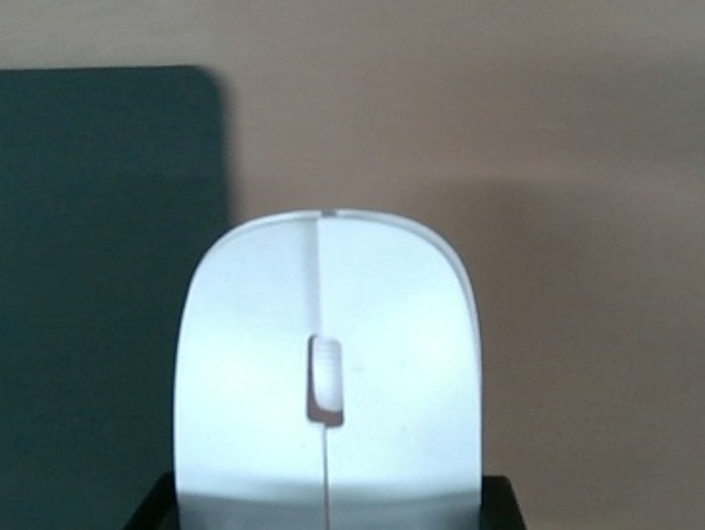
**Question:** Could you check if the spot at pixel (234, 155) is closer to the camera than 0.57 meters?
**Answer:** Yes.

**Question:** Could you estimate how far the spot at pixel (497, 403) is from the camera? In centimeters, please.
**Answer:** About 24.5 centimeters.

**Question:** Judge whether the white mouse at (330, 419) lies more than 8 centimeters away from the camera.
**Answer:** Yes.

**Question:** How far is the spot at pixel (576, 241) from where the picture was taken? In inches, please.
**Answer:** About 9.0 inches.

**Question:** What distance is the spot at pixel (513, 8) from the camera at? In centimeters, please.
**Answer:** About 21.4 centimeters.

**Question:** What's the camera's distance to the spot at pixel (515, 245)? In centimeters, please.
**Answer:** About 23.1 centimeters.

